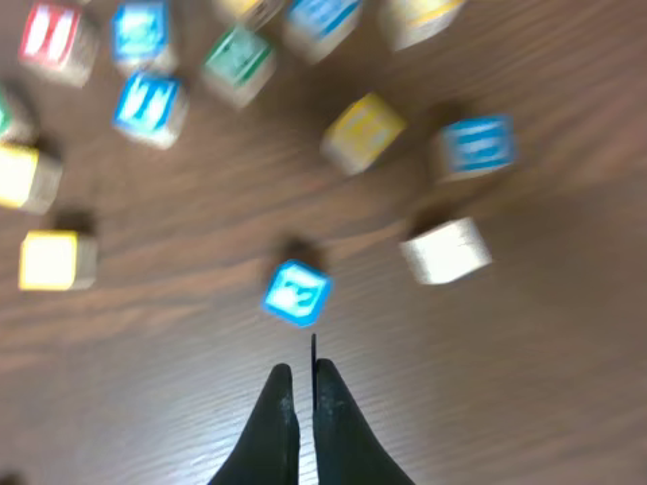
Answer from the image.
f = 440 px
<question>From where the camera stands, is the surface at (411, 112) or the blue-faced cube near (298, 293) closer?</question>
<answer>The blue-faced cube near (298, 293)</answer>
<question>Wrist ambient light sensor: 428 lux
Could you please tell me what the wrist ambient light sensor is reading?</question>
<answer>The wrist ambient light sensor is reading 428 lux.</answer>
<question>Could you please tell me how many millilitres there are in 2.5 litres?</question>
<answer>There are 2,500 millilitres in 2.5 litres.</answer>
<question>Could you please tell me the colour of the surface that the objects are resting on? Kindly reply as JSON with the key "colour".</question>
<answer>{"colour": "brown"}</answer>
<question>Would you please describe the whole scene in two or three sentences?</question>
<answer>Several small blocks with blue, yellow, green, red and white faces are scattered over a dark brown, wood-grained surface. Most of them are towards the top and left of the view, and the image is somewhat blurry. The dark, pointed fingers of a gripper reach in from the bottom.</answer>
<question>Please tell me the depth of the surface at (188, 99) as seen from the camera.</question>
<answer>Roughly 28.6cm</answer>
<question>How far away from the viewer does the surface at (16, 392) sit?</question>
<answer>Roughly 26.6cm</answer>
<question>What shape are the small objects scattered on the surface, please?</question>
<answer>They are roughly cube-shaped.</answer>
